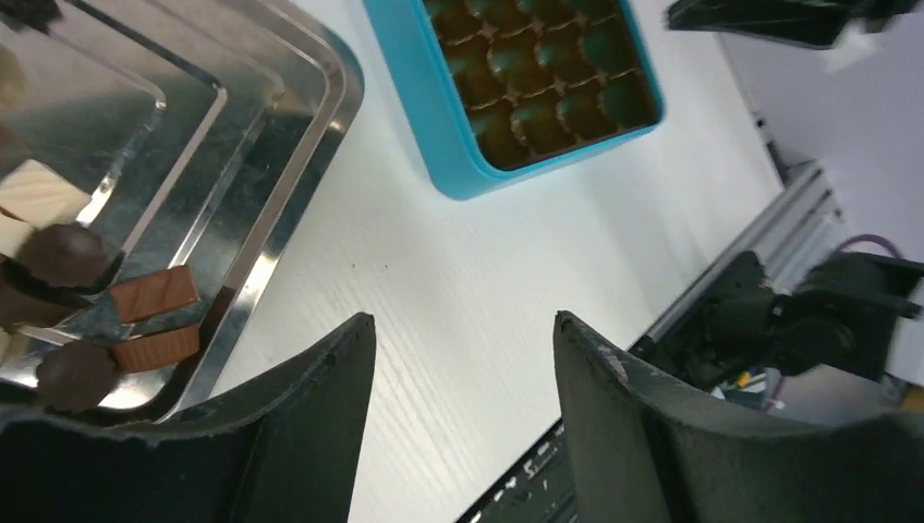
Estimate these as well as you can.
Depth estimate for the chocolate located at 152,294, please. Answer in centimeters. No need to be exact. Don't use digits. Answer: twenty-two centimetres
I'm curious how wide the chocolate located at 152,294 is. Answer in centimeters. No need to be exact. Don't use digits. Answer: two centimetres
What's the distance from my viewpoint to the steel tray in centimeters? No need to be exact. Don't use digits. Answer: twenty-five centimetres
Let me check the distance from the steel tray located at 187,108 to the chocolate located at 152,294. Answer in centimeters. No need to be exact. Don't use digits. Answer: ten centimetres
